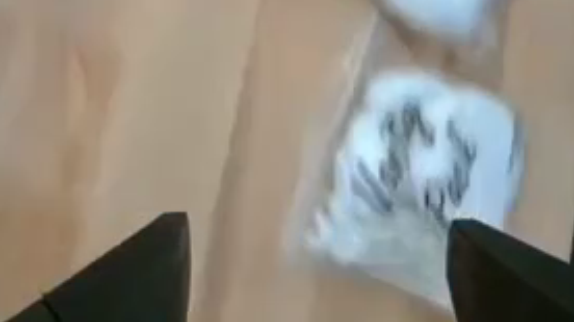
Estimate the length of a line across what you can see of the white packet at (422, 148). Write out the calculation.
True size ≈ 8.4 cm
Edges: (364, 273), (455, 79)
Size in the image = √((455 − 364)² + (273 − 79)²) = 214 px
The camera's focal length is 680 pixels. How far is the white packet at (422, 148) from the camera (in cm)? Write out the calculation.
Distance = focal length × true size / size in the image = 680 × 8.4 / 214 = 26.7 cm
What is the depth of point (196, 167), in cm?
22.7
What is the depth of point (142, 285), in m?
0.080
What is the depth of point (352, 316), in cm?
25.7
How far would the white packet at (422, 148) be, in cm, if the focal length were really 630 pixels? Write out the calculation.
Distance = focal length × true size / size in the image = 630 × 8.4 / 214 = 24.7 cm
